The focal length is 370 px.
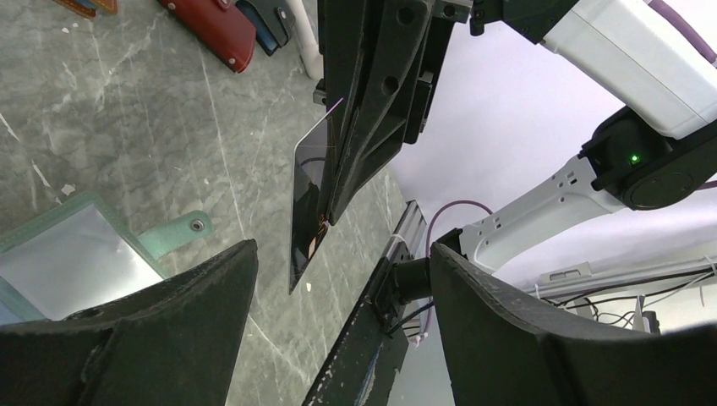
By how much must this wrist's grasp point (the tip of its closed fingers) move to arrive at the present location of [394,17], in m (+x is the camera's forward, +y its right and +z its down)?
(0.022, 0.023, -0.106)

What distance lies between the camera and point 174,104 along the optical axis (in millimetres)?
325

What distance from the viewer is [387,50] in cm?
17.9

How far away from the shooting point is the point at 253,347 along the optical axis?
12.47 inches

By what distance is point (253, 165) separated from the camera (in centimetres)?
39.2

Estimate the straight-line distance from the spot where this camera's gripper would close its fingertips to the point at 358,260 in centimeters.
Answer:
38.9

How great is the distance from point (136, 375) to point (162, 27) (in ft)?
1.20

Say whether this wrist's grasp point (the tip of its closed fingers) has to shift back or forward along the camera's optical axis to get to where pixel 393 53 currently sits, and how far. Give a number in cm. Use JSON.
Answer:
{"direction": "forward", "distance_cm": 3.0}

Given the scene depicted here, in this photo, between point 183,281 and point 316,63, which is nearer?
point 183,281

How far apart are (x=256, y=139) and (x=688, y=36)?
401 mm

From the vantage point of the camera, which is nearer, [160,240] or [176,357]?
[176,357]

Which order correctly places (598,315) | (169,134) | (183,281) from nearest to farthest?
(183,281) → (169,134) → (598,315)

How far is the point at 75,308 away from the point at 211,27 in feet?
0.96

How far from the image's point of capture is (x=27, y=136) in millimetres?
218

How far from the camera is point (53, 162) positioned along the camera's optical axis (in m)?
0.23

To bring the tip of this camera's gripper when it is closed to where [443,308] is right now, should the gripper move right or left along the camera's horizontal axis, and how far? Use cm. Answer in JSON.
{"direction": "right", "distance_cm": 3.5}

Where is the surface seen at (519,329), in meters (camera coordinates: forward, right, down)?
(0.068, 0.030, 0.023)

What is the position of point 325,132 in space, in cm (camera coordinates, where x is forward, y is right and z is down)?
(19.1, -1.6, -3.8)

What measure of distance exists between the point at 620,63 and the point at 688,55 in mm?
49

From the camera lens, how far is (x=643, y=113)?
313 mm

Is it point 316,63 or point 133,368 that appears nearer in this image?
point 133,368

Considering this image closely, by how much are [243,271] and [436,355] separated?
594mm

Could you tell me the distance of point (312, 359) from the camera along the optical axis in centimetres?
37.8

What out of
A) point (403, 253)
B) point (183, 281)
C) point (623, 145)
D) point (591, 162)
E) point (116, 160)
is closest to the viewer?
point (183, 281)

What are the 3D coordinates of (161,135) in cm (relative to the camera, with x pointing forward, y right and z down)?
(30.1, -16.3, -5.8)

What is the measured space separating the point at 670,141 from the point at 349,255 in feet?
1.22

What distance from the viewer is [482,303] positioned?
0.09 meters
